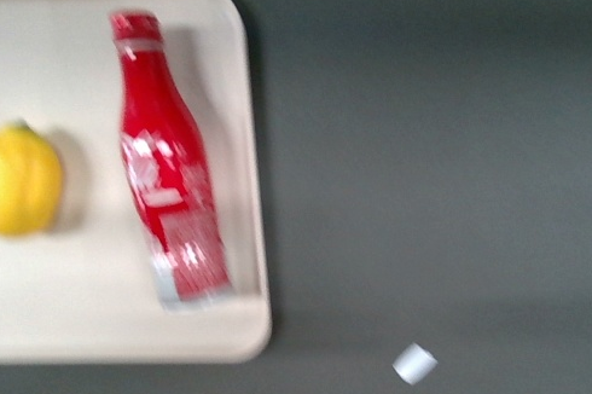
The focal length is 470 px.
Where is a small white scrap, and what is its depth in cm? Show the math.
Location: (415, 364)
Edge pixels: (400, 377), (427, 351)
Span in pixels = sqrt((427 - 400)^2 + (377 - 351)^2) = 37 px
Physical span ≈ 3.1 cm
Distance from the camera = focal length * physical span / span in pixels = 470 * 3.1 / 37 = 39.4 cm
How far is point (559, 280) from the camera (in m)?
0.347
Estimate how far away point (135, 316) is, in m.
0.365
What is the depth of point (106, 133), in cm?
32.9
